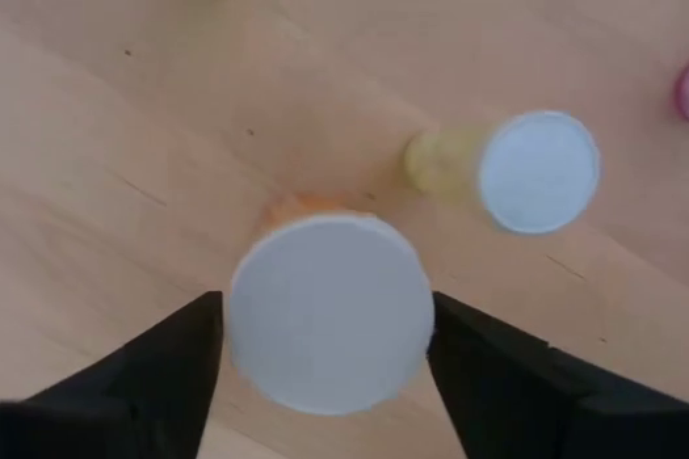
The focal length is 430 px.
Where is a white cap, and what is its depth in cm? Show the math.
Location: (332, 297)
Endpoints: (230, 314), (432, 314)
Apparent size = 432 - 230 = 202 px
True size ≈ 4.3 cm
Depth = focal length · true size / apparent size = 430 · 4.3 / 202 = 9.2 cm
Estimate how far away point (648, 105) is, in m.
0.148
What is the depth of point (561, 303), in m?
0.163
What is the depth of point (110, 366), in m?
0.066
